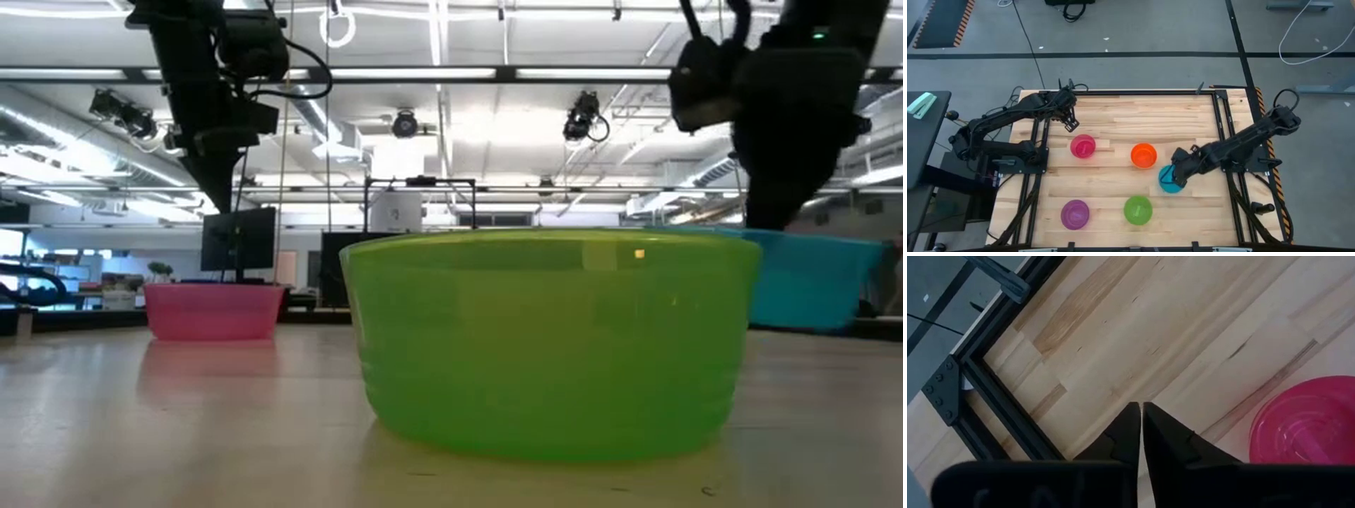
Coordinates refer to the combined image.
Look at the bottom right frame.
To point the jaws dead-on at the pink bowl located at <1311, 423>, how much should they move horizontally and vertically in the tool frame? Right: 0.155 m, then down: 0.059 m
Advance the TCP 0.05 m along its approach direction: would it remain short of the pink bowl located at <1311, 423>? Yes or no? Yes
